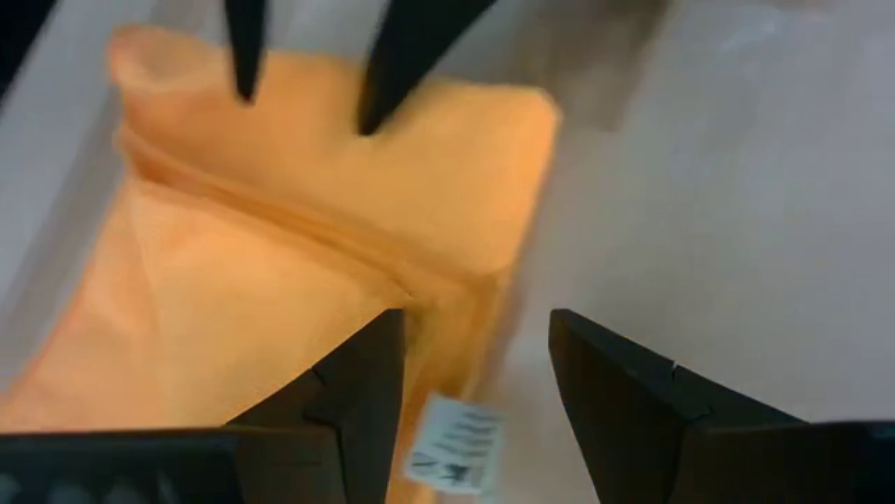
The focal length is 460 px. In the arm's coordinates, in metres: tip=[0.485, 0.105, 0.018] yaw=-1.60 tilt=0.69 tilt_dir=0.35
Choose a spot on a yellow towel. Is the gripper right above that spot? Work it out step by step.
Yellow towel: pixel (294, 224)
Going straight down, the gripper lands at: (505, 337)
Error right in the image ≈ -0.058 m
Error up in the image ≈ 0.032 m
Image right, in the arm's axes = (cos(yaw), sin(yaw)) = (cos(-1.60), sin(-1.60)) = (-0.029, -1.000)
Image up, in the arm's axes = (-sin(yaw), cos(yaw)) = (1.000, -0.029)
Move = error right · image right + error up · image up = -0.058 · (-0.029, -1.000) + 0.032 · (1.000, -0.029) = (0.034, 0.057) m
Target = tip + move = (0.485, 0.105) + (0.034, 0.057) = (0.519, 0.162) m
Length of the move = √(0.034² + 0.057²) = 0.066 m
Lined up (within 0.02 m)? 0.066 ≥ 0.02, so no
